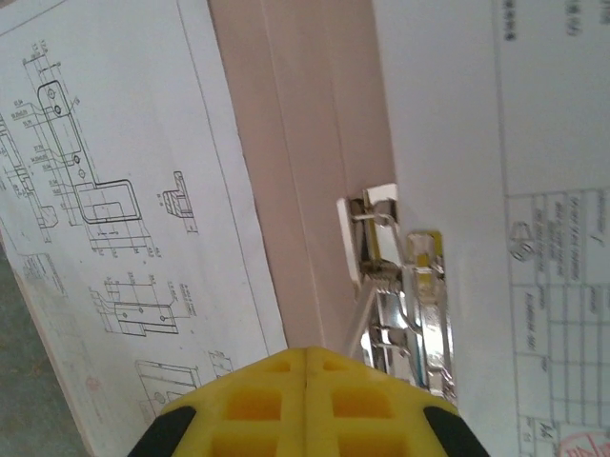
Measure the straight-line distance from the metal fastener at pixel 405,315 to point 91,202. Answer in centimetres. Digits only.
16.7
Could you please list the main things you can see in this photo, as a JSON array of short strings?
["open folder", "metal clip mechanism", "sheet with technical drawings", "sheet with a printed table", "yellow gripper"]
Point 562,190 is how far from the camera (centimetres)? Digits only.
10.1
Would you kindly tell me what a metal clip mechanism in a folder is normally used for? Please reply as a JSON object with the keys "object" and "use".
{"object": "metal clip mechanism", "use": "holding loose papers in place inside a folder"}
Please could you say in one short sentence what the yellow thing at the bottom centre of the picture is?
It appears to be the robot's or hand-held tool's yellow gripper.
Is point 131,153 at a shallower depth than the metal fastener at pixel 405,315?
No
